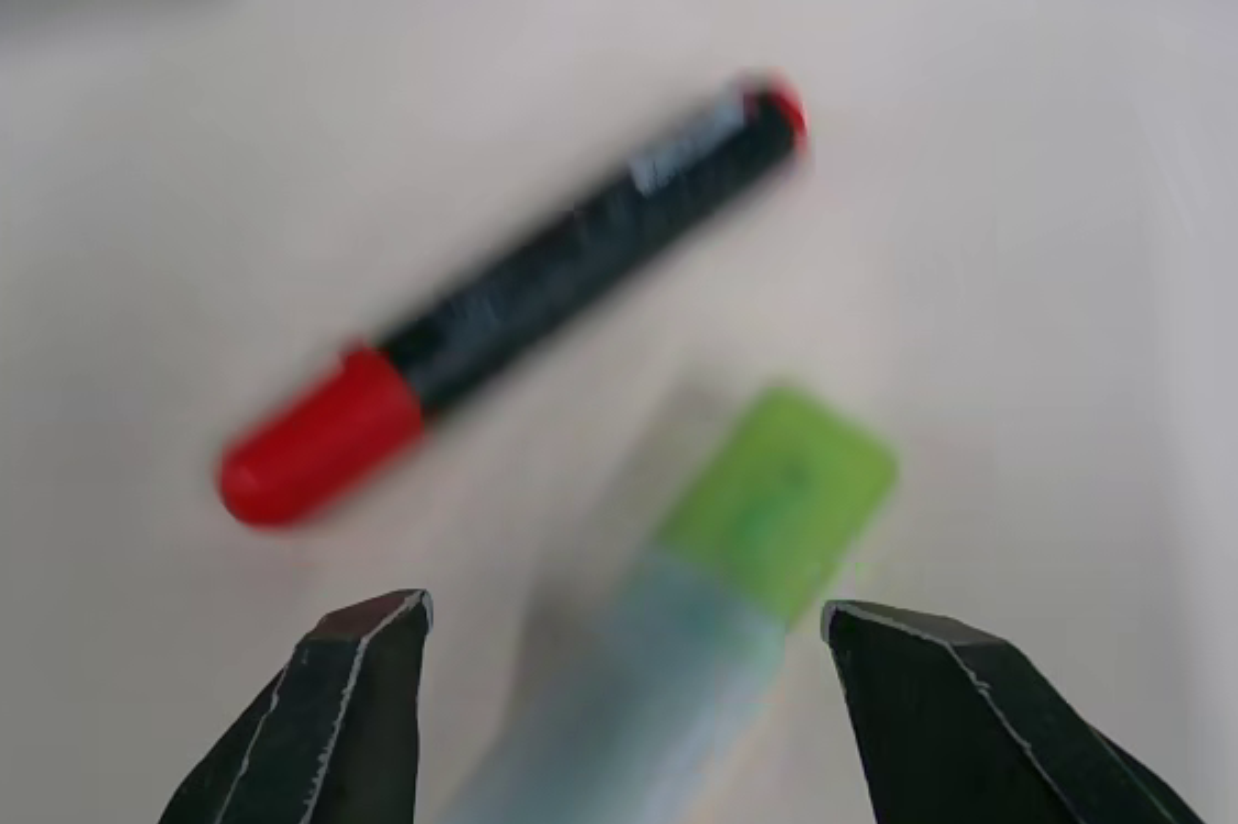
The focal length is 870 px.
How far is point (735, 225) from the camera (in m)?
0.168
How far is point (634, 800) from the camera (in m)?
0.131
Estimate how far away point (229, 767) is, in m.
0.065
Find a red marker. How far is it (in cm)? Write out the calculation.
Location: (394, 383)
Opposite edges: (486, 268), (540, 340)
Span in pixels = sqrt((540 - 486)**2 + (340 - 268)**2) = 90 px
True span ~ 1.6 cm
Depth = focal length * true span / span in pixels = 870 * 1.6 / 90 = 15.5 cm
